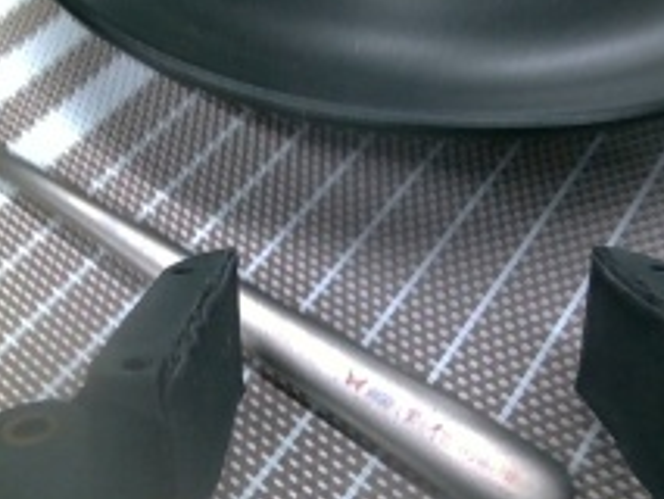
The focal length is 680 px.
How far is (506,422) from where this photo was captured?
0.107 metres

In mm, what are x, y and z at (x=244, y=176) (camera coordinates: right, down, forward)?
(-17, -15, 136)

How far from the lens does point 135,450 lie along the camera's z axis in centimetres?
6.7

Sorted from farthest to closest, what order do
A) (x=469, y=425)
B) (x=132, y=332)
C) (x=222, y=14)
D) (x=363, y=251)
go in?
(x=222, y=14)
(x=363, y=251)
(x=469, y=425)
(x=132, y=332)

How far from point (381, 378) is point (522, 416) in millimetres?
23

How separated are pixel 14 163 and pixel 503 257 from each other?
9.9 centimetres

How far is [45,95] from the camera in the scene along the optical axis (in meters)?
0.151

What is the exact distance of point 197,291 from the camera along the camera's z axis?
0.271 ft

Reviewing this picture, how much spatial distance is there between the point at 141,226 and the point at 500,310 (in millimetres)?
68

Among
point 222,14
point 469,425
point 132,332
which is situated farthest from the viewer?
point 222,14

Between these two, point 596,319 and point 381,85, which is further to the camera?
point 381,85

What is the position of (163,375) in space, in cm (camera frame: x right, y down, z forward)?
(-1.7, 1.3, 6.8)

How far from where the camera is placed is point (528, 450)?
101 millimetres

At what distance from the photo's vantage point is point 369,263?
0.406 feet

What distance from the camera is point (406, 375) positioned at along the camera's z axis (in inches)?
4.24

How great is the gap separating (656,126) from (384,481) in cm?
9.0

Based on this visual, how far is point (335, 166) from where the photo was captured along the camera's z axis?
13.5cm

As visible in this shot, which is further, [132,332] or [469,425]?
[469,425]

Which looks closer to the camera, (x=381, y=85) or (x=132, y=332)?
(x=132, y=332)

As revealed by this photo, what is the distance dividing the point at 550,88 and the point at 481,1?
0.032 metres

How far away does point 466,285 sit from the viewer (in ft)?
0.393

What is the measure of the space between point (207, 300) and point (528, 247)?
2.59 inches

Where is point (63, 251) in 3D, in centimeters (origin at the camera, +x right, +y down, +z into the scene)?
(-5.0, 0.0, 12.9)
